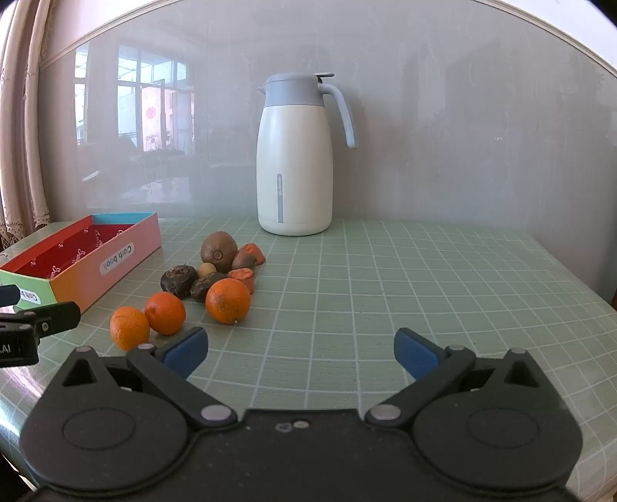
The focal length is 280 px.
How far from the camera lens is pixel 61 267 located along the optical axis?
0.353 meters

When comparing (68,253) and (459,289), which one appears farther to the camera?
(68,253)

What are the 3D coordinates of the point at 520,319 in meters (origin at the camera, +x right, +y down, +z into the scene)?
(0.237, 0.062, 0.242)

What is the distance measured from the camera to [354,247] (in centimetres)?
42.1

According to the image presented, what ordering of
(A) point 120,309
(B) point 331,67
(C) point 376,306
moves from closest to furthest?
(A) point 120,309 → (C) point 376,306 → (B) point 331,67

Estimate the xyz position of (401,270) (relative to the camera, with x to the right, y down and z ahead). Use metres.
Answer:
(0.128, 0.011, 0.356)

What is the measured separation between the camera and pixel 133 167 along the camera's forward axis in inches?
22.72

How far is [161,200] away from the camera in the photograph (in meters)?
0.602

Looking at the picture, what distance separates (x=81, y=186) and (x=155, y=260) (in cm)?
50.7

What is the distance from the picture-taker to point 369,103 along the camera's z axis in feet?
1.547

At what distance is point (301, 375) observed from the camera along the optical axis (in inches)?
8.01

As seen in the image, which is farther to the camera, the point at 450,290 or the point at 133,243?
the point at 133,243

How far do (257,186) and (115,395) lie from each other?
0.439 metres

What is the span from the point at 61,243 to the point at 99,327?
24.5cm

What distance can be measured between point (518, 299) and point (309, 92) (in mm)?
409

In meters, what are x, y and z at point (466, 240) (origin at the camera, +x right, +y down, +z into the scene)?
(0.290, -0.039, 0.450)

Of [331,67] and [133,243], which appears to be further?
[331,67]

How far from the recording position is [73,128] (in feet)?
1.785

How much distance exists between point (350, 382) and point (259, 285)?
164 millimetres

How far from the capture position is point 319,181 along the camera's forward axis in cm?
43.6

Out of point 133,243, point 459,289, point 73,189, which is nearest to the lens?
point 459,289

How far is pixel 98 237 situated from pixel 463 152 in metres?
0.728

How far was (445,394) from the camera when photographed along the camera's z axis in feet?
0.210
